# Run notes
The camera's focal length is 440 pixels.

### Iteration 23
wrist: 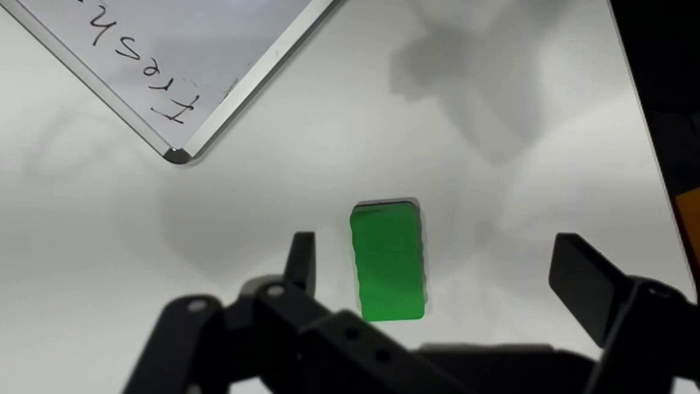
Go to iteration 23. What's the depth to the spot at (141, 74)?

Around 14.0 in

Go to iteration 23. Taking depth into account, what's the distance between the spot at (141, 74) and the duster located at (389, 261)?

Around 10.0 in


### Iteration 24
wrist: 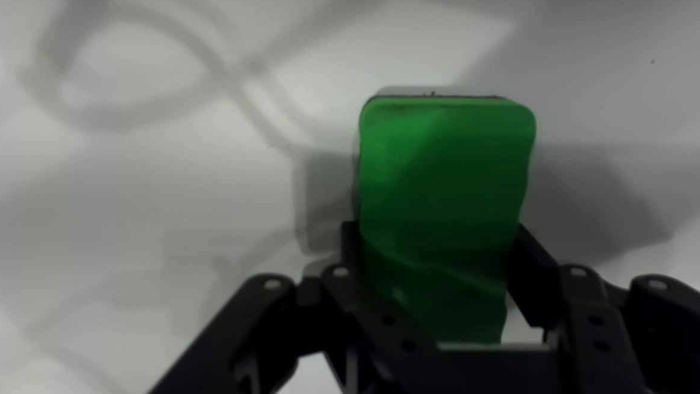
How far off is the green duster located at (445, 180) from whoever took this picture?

Around 5.5 in

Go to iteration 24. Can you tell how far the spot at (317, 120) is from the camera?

Around 6.0 in


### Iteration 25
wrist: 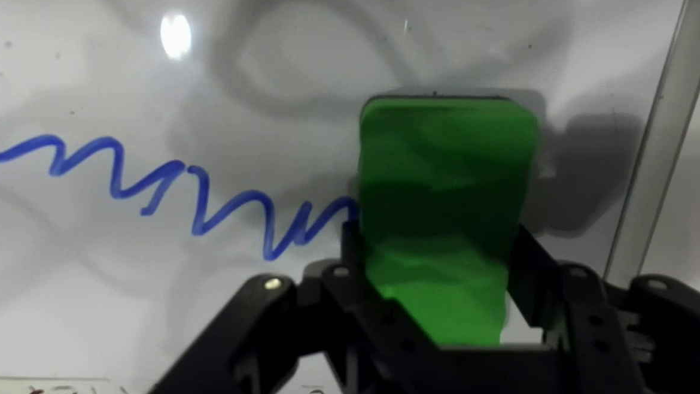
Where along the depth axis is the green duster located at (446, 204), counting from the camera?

Around 5.7 in

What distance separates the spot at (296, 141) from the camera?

Around 6.4 in

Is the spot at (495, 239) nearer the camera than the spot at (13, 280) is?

Yes


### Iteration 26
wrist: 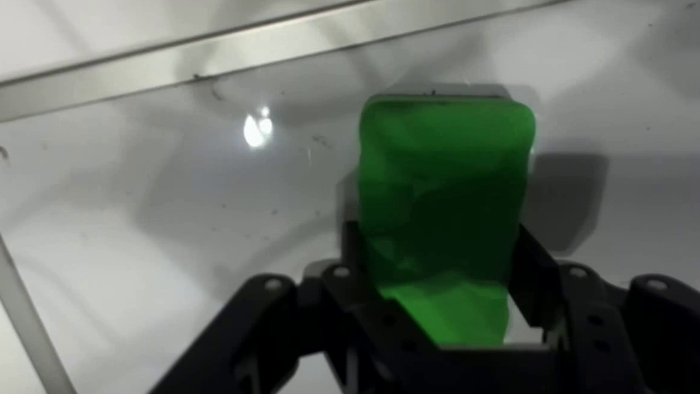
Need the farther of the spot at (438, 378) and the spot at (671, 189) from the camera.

The spot at (671, 189)

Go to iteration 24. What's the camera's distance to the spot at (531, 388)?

Around 3.3 in

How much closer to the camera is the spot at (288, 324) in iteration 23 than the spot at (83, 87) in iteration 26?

2.4 in

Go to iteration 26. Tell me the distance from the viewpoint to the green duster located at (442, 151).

Around 5.5 in

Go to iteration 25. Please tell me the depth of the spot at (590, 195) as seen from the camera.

Around 6.5 in

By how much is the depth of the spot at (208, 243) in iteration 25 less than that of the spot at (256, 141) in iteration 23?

7.3 in

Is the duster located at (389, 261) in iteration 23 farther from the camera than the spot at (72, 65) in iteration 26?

Yes

